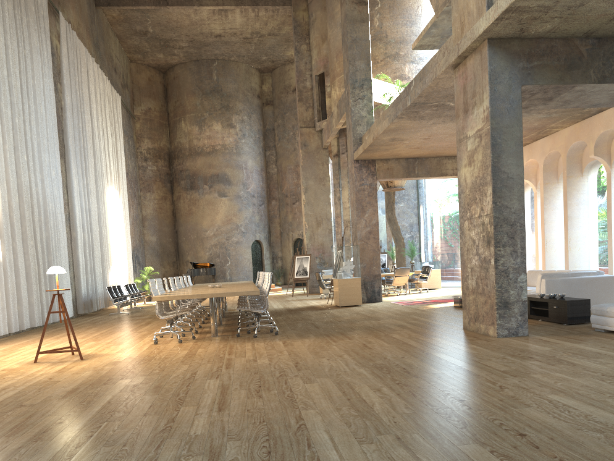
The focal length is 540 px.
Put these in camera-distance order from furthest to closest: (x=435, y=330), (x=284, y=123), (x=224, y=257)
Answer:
(x=284, y=123), (x=224, y=257), (x=435, y=330)

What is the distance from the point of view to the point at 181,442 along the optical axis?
11.0ft

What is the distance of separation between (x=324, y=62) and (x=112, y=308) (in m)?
12.0

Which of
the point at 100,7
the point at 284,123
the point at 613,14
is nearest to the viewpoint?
the point at 613,14

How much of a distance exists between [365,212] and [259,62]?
16.8m

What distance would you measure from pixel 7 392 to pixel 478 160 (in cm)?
635

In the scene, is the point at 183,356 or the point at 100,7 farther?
the point at 100,7

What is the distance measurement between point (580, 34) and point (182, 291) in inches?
278

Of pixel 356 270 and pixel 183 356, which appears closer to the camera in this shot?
pixel 183 356

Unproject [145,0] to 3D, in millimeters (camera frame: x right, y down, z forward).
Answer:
(-6083, -8567, 21803)

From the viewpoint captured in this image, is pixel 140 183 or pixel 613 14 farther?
pixel 140 183

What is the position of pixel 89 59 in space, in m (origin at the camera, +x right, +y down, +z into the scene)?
(-7.33, -5.71, 19.27)

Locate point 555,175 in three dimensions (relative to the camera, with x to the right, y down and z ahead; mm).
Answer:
(6065, -1310, 13537)

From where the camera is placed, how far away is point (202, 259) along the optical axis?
27703 millimetres

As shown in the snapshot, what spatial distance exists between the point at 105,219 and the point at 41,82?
6.10 metres

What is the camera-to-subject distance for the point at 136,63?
2819cm

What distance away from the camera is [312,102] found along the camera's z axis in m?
22.1

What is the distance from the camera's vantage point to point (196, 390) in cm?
484

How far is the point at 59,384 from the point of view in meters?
5.50

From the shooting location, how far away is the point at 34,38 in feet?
45.9

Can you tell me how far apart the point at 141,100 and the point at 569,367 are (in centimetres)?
2666

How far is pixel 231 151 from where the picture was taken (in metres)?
28.1

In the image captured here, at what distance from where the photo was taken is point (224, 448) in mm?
3168
